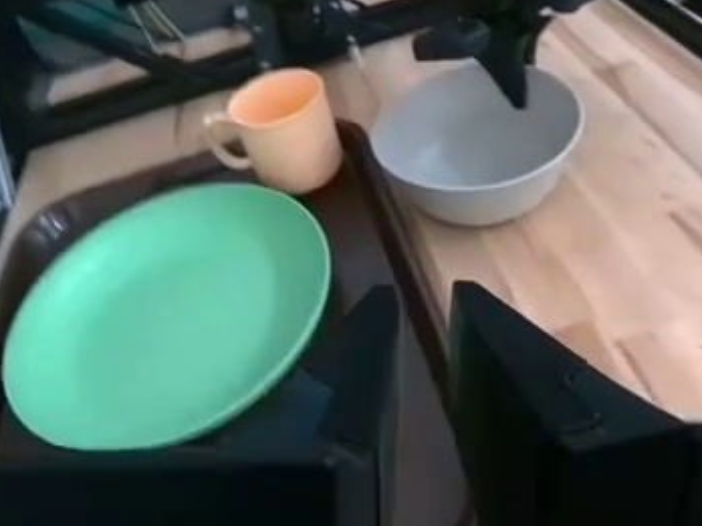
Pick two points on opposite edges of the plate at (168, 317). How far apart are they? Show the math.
Actual size ≈ 24.7 cm
Opposite edges: (8, 400), (325, 241)
Size in pixels = √((325 − 8)² + (400 − 241)²) = 355 px
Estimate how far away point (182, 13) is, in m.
1.007
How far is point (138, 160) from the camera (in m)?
0.729
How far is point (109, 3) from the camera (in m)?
1.034
